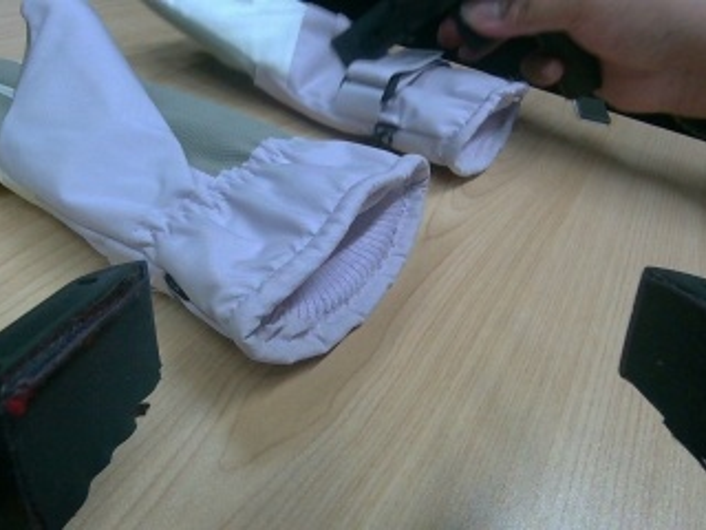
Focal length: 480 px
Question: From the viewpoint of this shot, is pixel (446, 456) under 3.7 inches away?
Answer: no

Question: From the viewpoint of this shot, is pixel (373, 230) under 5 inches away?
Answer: no

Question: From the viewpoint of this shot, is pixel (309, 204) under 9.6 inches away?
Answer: yes

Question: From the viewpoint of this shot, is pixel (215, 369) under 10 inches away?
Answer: yes

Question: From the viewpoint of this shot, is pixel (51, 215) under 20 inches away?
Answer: yes

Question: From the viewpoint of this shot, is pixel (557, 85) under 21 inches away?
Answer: yes

